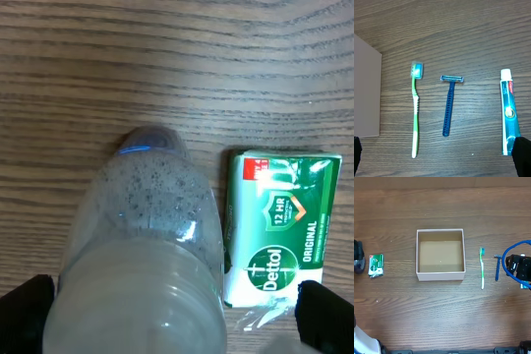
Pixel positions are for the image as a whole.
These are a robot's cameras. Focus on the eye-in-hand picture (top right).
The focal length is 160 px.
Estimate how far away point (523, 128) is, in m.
0.270
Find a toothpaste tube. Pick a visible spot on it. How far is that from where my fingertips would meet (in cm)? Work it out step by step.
Where the fingertips would meet: pixel (433, 146), depth ≈ 9.5 cm
Toothpaste tube: pixel (508, 118), depth ≈ 26.3 cm
Forward = object depth - fingertip depth = 26.3 - 9.5 = 16.8 cm
Right of the fingertips ≈ 12.3 cm
Down from the fingertips ≈ 1.6 cm
Straight-line distance = √(forward² + right² + down²) = √(16.8² + 12.3² + 1.6²) = 20.9 cm
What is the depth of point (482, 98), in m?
0.298
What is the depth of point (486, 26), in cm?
33.0
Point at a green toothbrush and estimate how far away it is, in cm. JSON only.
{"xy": [415, 110], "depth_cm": 31.5}
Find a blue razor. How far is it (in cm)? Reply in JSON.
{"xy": [448, 106], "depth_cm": 30.2}
